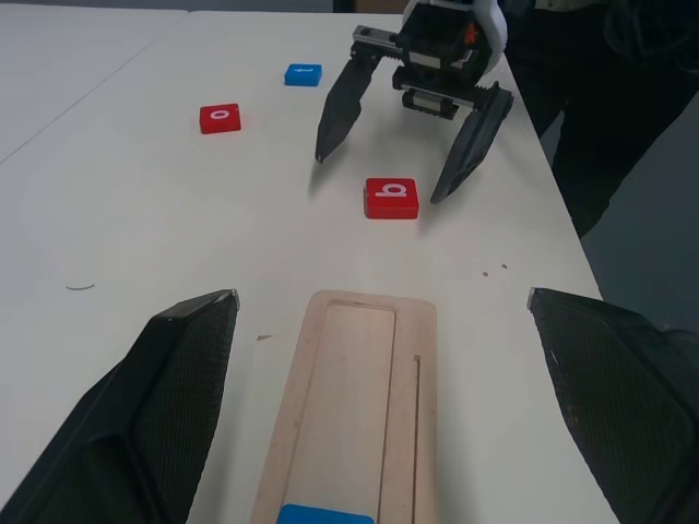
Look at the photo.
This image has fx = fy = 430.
Question: camera distance: pixel x=482, y=448 less than pixel x=259, y=133?
Answer: yes

Question: Farther one, pixel x=143, y=301 or pixel x=328, y=205?
Answer: pixel x=328, y=205

Question: Is pixel x=222, y=296 nearer the camera than pixel x=489, y=383, or is it the reverse?
Answer: pixel x=222, y=296

Question: Tell me how far into the scene pixel x=191, y=342 sits, measured from the camera.
Answer: 76 millimeters

